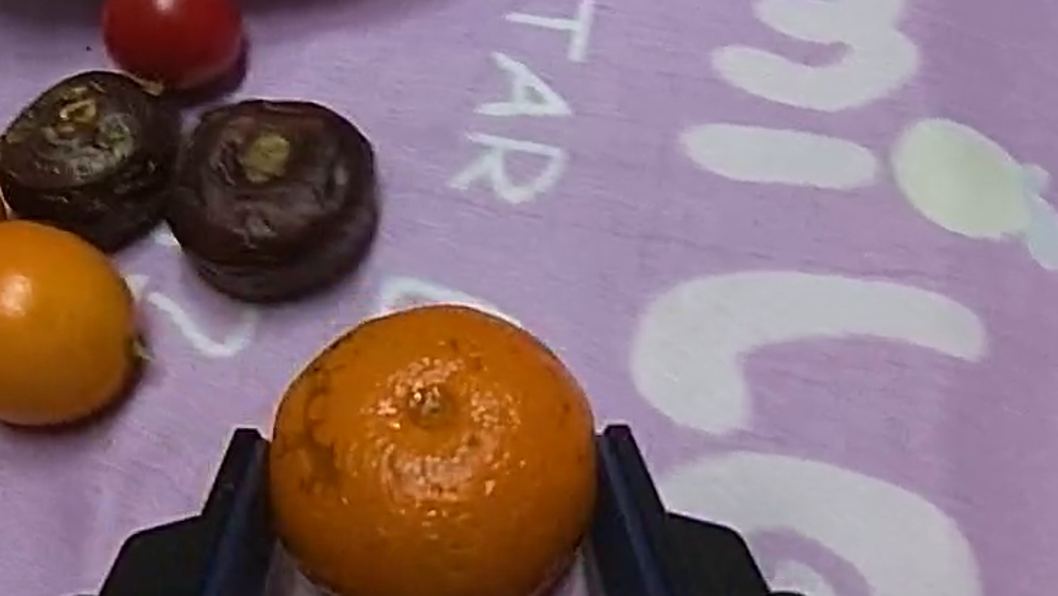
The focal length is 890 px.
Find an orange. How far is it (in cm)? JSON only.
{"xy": [431, 467], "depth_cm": 10.1}
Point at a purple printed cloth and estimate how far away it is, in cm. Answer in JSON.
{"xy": [937, 141], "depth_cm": 16.9}
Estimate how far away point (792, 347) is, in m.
0.15
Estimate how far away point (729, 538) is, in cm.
9.3
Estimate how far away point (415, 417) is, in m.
0.10
